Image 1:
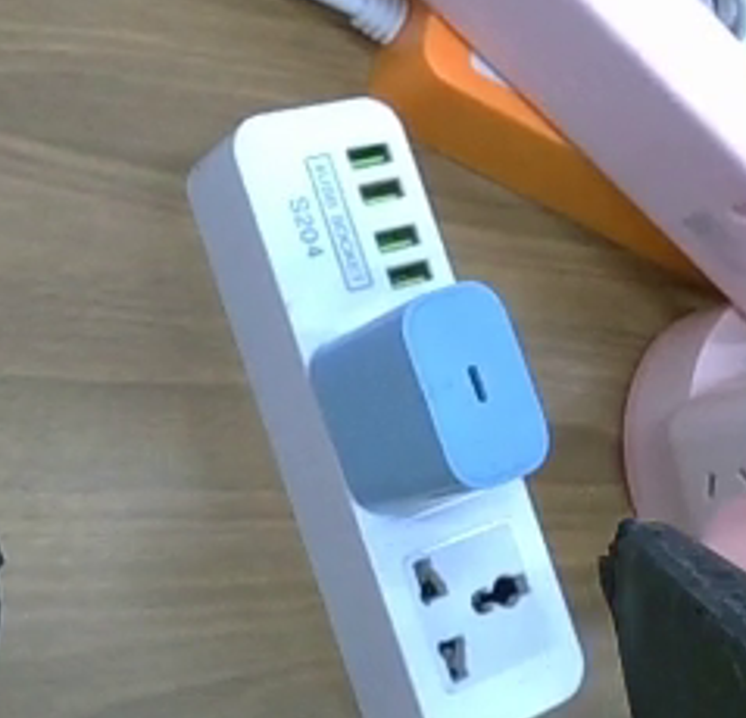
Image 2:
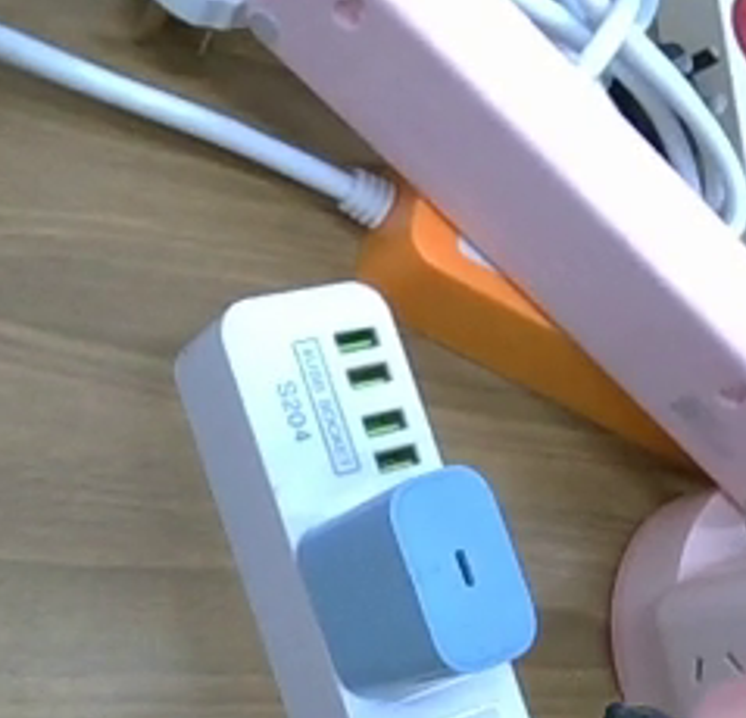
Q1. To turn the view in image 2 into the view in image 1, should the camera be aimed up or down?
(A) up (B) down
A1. B

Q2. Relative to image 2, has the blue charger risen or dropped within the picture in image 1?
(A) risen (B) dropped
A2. A

